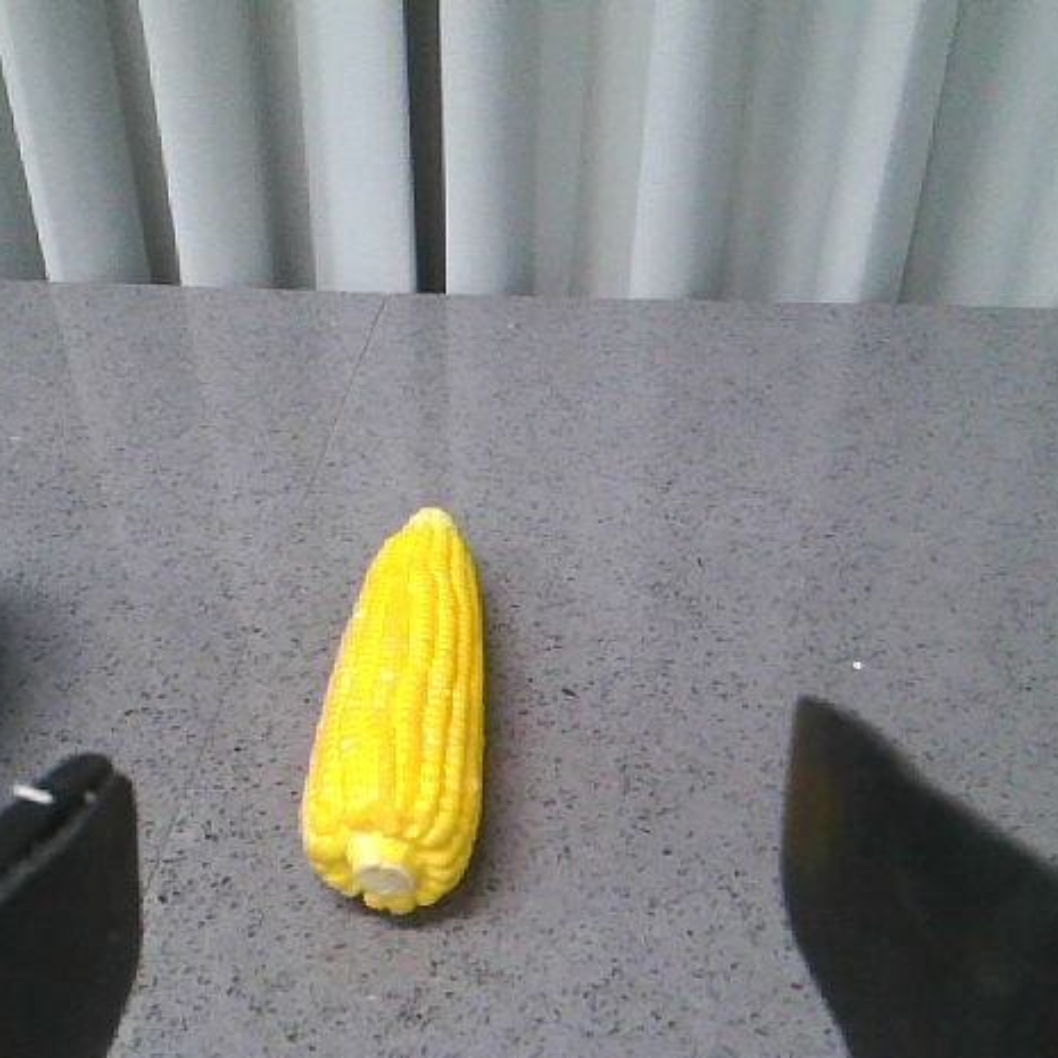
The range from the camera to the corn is 30.6 cm.
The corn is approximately 4.8 cm in width.
